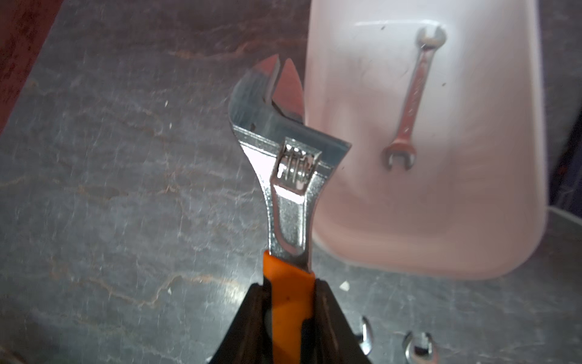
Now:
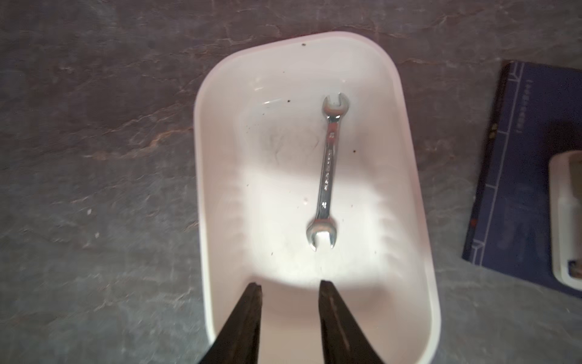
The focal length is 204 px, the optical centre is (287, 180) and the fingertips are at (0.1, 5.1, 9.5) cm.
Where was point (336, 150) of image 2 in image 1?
[425, 81]
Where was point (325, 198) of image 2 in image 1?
[407, 124]
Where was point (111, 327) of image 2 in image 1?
[171, 211]
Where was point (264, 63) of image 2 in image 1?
out of view
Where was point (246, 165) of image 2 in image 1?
[330, 81]
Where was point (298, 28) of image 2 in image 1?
out of view
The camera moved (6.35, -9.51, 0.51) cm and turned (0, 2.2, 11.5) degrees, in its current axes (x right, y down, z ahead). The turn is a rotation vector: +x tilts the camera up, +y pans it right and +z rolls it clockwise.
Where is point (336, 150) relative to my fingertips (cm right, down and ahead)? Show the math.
Match in image 1: (425, 81)
Lens distortion: small
With the camera's turn undone = (425, 81) rotated by (0, -2.2, -11.5) degrees = (392, 59)
Parallax in y = 59 - 150 = -91 px
Pixels from centre = 59 - 180 = -121 px
Depth = (focal length * move down - pixels from centre * move ahead) / parallax = (204 * (-9.51) - (-121) * 0.51) / (-91) = (-1940.04 - (-61.71)) / (-91) = -1878.33 / (-91) = 20.6 cm
Right of the camera: about 5.0 cm
Down from the camera: about -2.8 cm
Offset = (right, down, depth) - fingertips = (5.0, -2.8, 20.6) - (0.1, 5.1, 9.5) = (4.9, -7.9, 11.1) cm
Between the fingers? no
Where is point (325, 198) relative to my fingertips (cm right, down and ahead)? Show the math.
Match in image 1: (407, 124)
Lens distortion: small
With the camera's turn undone = (407, 124) rotated by (0, -2.2, -11.5) degrees = (384, 104)
Parallax in y = 104 - 198 = -94 px
Pixels from centre = 104 - 180 = -76 px
Depth = (focal length * move down - pixels from centre * move ahead) / parallax = (204 * (-9.51) - (-76) * 0.51) / (-94) = (-1940.04 - (-38.76)) / (-94) = -1901.28 / (-94) = 20.2 cm
Right of the camera = (x - centre x) * depth / focal length = (325 - 287) * 20.2 / 204 = 3.8 cm
Down from the camera = (y - centre y) * depth / focal length = (198 - 180) * 20.2 / 204 = 1.8 cm
Offset = (right, down, depth) - fingertips = (3.8, 1.8, 20.2) - (0.1, 5.1, 9.5) = (3.7, -3.3, 10.7) cm
Between the fingers? no
